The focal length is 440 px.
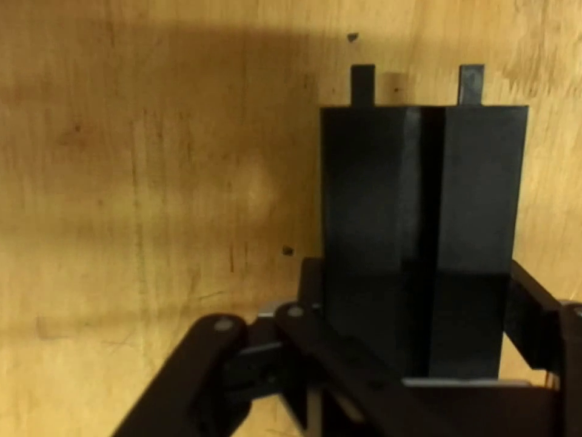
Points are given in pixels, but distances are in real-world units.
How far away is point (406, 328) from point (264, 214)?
7.5cm

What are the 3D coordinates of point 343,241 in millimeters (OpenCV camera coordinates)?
(17, 8, 146)

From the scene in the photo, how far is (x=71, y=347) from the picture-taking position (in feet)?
0.635

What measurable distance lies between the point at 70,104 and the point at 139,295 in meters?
0.079

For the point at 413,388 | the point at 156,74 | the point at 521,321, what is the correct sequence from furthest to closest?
the point at 156,74, the point at 521,321, the point at 413,388

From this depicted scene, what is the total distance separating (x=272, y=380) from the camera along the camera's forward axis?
0.118 metres

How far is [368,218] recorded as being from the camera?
143 millimetres

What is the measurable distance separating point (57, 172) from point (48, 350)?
0.245ft

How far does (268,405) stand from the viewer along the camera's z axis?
21.1cm

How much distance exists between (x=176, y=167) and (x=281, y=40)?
0.065m

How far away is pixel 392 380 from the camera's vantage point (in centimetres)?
8.6

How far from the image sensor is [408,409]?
7.6 centimetres

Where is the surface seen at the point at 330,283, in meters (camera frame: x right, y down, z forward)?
(0.013, 0.022, 0.149)

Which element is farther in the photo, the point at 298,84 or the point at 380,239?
the point at 298,84

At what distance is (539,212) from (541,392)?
0.140m

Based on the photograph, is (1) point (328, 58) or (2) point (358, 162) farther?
(1) point (328, 58)

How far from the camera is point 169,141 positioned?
0.180 metres

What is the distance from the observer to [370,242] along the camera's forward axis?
14.5 centimetres

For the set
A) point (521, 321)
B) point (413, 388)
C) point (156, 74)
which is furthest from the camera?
point (156, 74)

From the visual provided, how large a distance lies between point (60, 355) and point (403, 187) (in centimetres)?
15.7

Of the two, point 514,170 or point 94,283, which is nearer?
point 514,170

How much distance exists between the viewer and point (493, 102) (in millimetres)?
191

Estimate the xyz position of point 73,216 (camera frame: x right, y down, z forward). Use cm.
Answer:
(-8.5, -0.1, 18.2)
